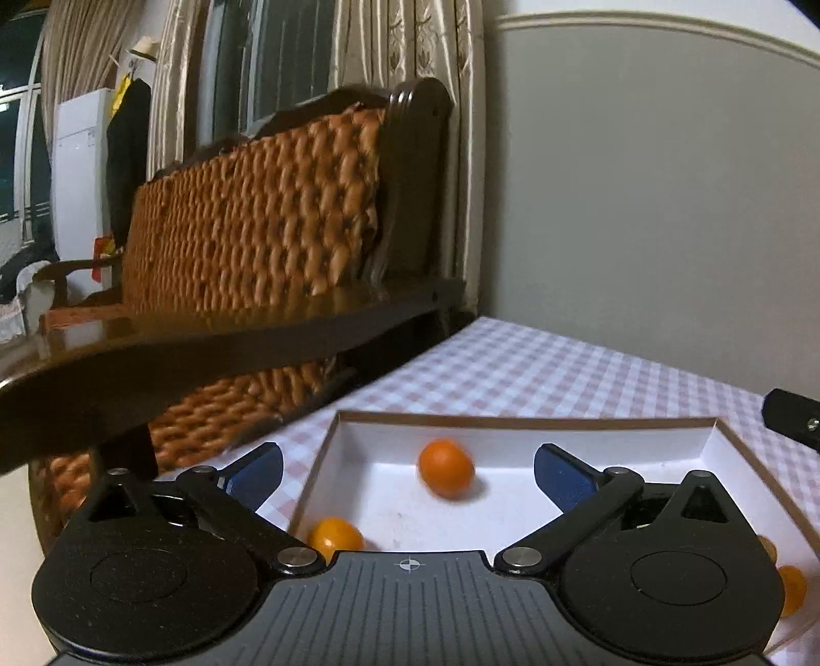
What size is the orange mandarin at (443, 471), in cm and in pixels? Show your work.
Real size ≈ 3.6 cm
Edges: (427, 487), (466, 450)
Size in pixels = √((466 − 427)² + (487 − 450)²) = 54 px
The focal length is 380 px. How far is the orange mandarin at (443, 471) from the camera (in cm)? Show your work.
Distance = focal length × real size ÷ size in pixels = 380 × 3.6 ÷ 54 = 25.3 cm
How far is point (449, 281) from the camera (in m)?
0.579
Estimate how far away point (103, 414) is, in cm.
21.0
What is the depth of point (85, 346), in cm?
19.7
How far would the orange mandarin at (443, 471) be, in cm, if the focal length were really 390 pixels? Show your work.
Distance = focal length × real size ÷ size in pixels = 390 × 3.6 ÷ 54 = 26.0 cm
